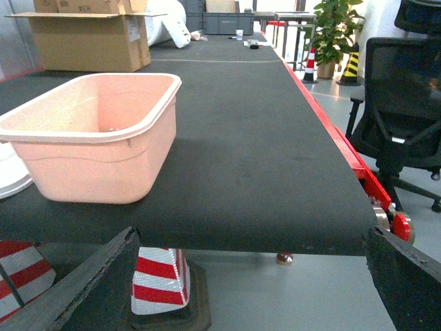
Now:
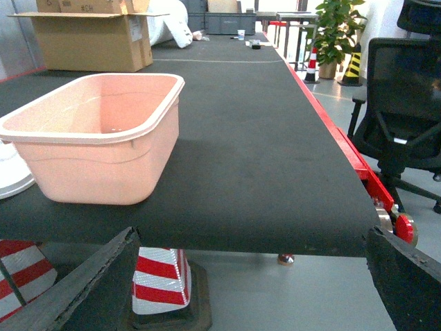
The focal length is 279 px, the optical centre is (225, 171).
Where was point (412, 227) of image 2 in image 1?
[409, 225]
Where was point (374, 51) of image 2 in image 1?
[371, 51]
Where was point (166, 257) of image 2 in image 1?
[165, 257]
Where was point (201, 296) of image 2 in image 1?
[200, 296]
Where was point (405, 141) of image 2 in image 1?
[403, 141]
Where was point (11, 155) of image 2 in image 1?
[9, 155]
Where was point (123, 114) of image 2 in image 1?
[121, 114]
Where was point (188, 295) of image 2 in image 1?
[187, 295]
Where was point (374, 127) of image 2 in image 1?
[372, 126]
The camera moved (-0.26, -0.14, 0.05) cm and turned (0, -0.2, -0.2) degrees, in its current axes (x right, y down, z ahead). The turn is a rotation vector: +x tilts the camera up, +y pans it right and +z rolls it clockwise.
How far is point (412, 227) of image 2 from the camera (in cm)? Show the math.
Same point in image 1: (409, 225)
Lens distortion: small
Corrected for the turn = (409, 225) rotated by (0, 0.2, 0.2) degrees = (410, 226)
Disparity in x = 410 − 412 = -2 px, too small to triangulate
Estimated depth ≈ 43.6 cm
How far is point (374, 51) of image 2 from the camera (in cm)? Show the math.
Same point in image 1: (371, 51)
Lens distortion: small
Corrected for the turn = (371, 51) rotated by (0, 0.2, 0.2) degrees = (373, 51)
Disparity in x = 373 − 374 = -1 px, too small to triangulate
Estimated depth ≈ 126.7 cm
